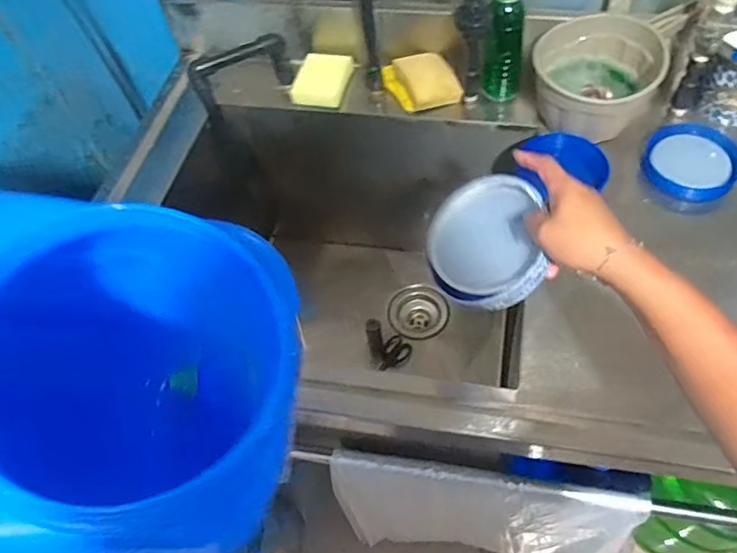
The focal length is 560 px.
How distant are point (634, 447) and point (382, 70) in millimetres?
658

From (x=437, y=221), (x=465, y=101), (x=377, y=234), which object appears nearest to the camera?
(x=437, y=221)

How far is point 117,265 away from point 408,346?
0.828 m

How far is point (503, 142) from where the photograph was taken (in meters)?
0.869

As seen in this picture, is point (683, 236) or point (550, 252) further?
point (683, 236)

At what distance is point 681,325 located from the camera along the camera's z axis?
1.236ft

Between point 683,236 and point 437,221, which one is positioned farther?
point 683,236

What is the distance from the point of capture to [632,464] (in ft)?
1.852

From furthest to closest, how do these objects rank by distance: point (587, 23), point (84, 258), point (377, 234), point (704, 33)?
point (377, 234) → point (587, 23) → point (704, 33) → point (84, 258)

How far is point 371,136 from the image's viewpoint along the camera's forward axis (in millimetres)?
960

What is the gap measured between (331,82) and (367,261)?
0.390 meters

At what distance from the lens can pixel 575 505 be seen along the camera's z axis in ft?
2.728

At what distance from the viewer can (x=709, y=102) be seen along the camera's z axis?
773mm

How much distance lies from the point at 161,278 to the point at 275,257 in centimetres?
5.5

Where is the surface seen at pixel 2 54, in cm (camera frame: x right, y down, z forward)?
(-53.4, -32.6, 86.8)

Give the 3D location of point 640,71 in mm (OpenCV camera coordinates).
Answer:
(396, -299, 784)

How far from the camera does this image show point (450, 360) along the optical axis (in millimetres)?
1062

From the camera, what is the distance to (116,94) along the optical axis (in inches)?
42.77

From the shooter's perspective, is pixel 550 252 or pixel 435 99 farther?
pixel 435 99

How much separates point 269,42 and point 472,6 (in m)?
0.321

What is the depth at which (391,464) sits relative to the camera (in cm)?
87.7

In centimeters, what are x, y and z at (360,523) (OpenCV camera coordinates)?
(-1.3, 47.6, 107.3)
